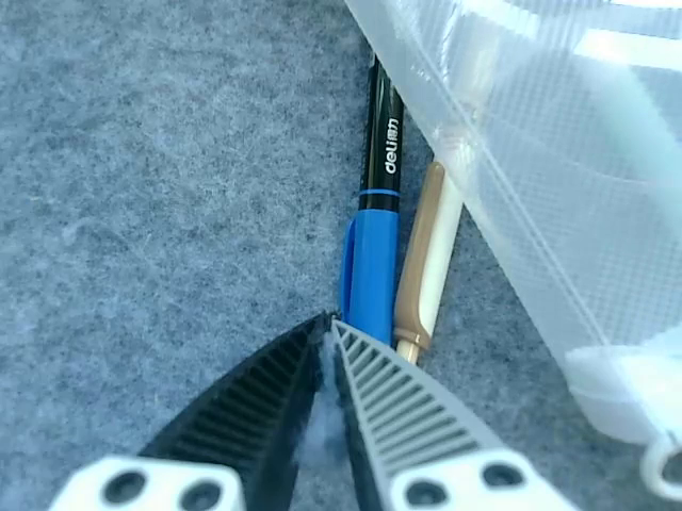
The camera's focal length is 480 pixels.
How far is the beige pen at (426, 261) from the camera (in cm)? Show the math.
Physical span ≈ 1.2 cm
Edge pixels: (406, 257), (447, 267)
Span in the image = sqrt((447 - 406)^2 + (267 - 257)^2) = 42 px
Distance from the camera = focal length * physical span / span in the image = 480 * 1.2 / 42 = 13.7 cm
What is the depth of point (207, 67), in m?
0.146
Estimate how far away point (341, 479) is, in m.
0.133
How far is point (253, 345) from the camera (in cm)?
13.8
